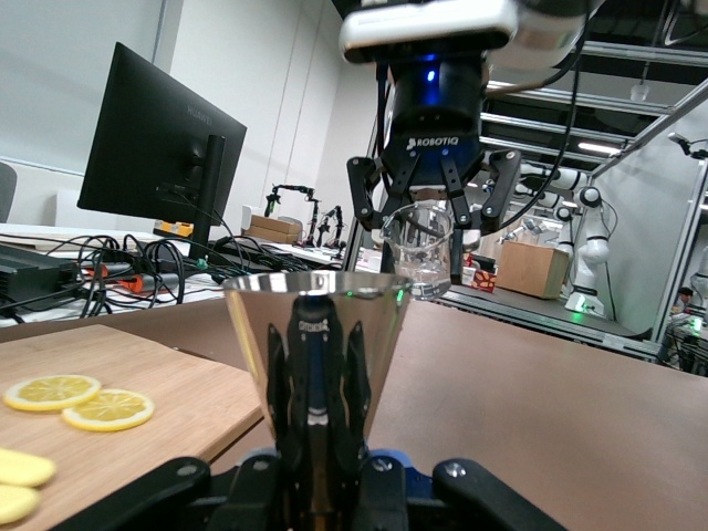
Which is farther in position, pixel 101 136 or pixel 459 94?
pixel 101 136

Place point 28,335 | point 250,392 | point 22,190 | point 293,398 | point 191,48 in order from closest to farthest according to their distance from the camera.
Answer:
point 293,398 → point 250,392 → point 28,335 → point 22,190 → point 191,48

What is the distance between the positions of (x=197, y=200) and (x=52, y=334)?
756 mm

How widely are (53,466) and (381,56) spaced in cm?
31.8

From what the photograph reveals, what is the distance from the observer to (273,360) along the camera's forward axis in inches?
3.52

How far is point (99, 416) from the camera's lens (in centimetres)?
29.9

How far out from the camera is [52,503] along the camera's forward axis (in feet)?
0.719

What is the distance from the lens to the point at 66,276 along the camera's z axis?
1.942ft

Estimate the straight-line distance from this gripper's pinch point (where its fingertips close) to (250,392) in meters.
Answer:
0.263

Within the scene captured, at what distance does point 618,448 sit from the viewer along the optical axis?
0.518 m

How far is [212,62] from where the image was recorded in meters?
3.220

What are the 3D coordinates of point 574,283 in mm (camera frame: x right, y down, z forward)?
(1262, 79, 2483)

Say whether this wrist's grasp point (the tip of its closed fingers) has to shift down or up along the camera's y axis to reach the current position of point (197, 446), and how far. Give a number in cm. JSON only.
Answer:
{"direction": "down", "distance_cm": 6.2}

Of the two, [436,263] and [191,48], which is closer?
[436,263]

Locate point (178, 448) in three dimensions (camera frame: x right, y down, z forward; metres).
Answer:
(-0.124, 0.123, 0.293)

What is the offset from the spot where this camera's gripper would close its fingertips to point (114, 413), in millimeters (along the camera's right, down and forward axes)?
(-166, 42, 144)

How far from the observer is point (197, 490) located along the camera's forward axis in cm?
11.1

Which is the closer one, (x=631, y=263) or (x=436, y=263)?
(x=436, y=263)

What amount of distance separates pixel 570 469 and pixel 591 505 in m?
0.060

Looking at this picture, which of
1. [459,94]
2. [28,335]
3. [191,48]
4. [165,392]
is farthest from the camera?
[191,48]

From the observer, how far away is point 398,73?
1.000 feet

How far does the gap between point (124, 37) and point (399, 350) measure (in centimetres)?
286.4

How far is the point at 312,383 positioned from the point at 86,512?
2.41 inches

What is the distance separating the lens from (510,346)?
1.000 m

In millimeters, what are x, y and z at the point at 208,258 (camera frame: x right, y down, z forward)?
(-390, -31, 1115)

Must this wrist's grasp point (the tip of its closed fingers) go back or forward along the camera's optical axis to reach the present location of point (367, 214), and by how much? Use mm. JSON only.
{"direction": "forward", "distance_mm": 177}

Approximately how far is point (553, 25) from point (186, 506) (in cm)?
35.0
